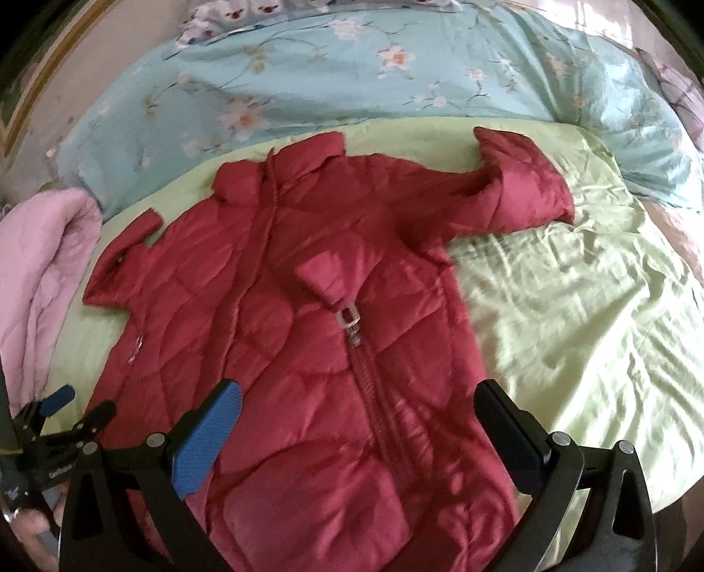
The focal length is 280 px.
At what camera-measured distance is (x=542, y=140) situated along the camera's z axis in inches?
14.60

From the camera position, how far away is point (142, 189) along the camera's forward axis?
1.671ft

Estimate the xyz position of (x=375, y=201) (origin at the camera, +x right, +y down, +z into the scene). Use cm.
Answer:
(2.7, -10.2, 32.2)

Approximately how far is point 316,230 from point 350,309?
0.124 m

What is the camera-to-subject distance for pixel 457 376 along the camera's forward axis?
17.4 cm

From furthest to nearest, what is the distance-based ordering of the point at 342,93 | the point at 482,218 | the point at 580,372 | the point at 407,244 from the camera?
the point at 342,93, the point at 407,244, the point at 482,218, the point at 580,372

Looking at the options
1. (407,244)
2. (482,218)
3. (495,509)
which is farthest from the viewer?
(407,244)

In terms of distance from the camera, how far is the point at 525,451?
0.194 feet

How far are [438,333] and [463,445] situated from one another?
85mm

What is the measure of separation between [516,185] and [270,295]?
10.33 inches

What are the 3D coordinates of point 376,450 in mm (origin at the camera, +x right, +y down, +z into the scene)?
(16, 108, 160)

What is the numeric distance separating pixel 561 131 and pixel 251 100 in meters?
0.608

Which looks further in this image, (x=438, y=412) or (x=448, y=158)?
(x=448, y=158)

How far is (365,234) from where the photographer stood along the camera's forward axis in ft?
0.939

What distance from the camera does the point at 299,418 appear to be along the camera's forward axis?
180 millimetres

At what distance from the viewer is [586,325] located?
18.4cm

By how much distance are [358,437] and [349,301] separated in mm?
116

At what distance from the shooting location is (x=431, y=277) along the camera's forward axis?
0.770ft

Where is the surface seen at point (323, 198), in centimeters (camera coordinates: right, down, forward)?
(-3.9, -11.7, 35.6)

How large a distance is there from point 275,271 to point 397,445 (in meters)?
0.214

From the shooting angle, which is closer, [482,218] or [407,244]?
[482,218]

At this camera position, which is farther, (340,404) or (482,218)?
(482,218)

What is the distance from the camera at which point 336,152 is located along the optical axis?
0.404 metres
